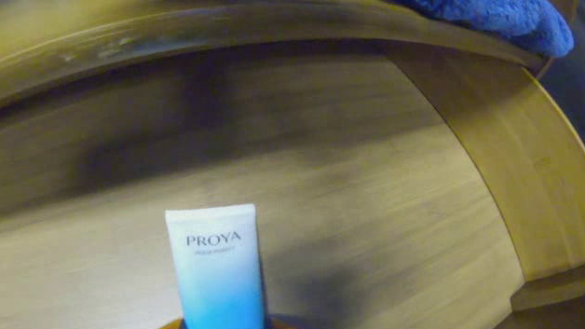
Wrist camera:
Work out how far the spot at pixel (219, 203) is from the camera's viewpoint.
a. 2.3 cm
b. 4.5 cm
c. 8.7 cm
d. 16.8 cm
d
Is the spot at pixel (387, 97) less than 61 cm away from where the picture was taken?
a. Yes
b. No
a
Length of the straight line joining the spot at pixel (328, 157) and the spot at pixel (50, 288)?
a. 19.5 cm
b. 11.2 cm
a
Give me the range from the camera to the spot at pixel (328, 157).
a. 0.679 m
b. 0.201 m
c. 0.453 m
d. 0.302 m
b
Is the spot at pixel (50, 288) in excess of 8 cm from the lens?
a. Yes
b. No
a
